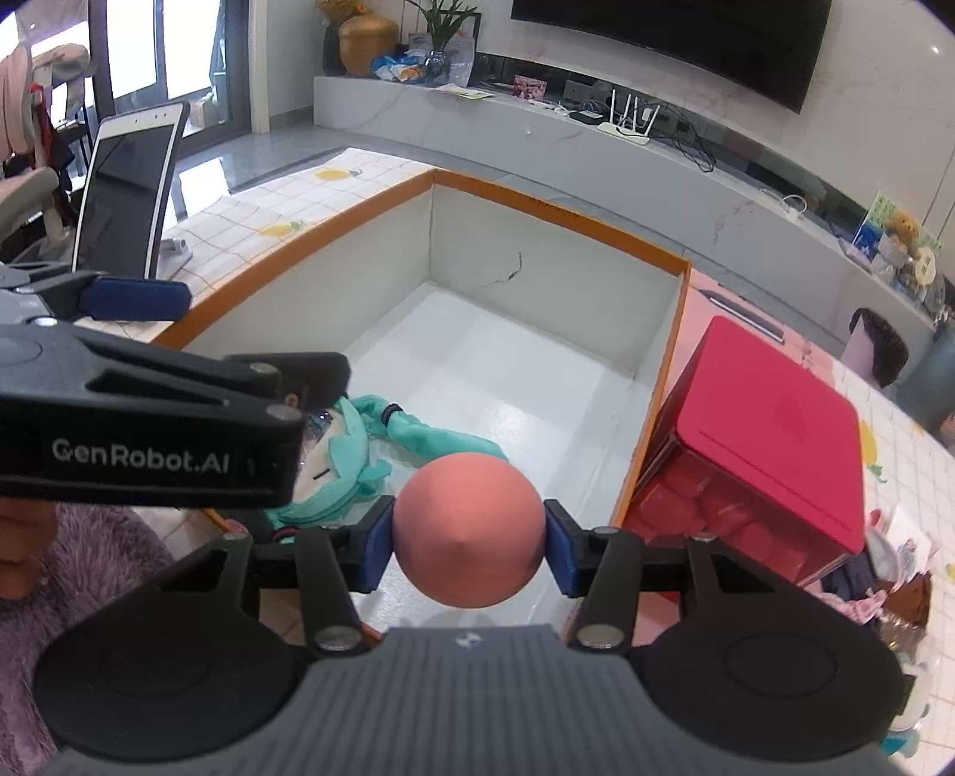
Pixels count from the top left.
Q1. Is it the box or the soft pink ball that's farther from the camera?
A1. box

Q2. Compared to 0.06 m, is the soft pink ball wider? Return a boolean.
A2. False

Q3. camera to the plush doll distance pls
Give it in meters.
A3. 0.230

